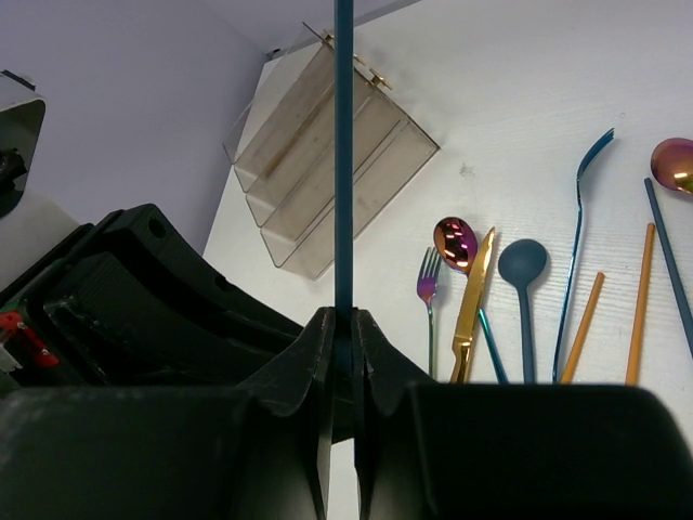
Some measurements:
Suppose a robot must pull the gold knife at (462,341), not push it, so it lines up with the image centre. Which side of the gold knife at (462,341) should the gripper hold, left or right? Format: JSON

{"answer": "left"}

The orange chopstick at (639,324) lands on which side, right or left, if the image is flipped side-to-side? Format: JSON

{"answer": "left"}

If you covered the half of the photo that doesn't show the orange chopstick at (639,324), which half would stay visible, left or right? Format: JSON

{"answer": "right"}

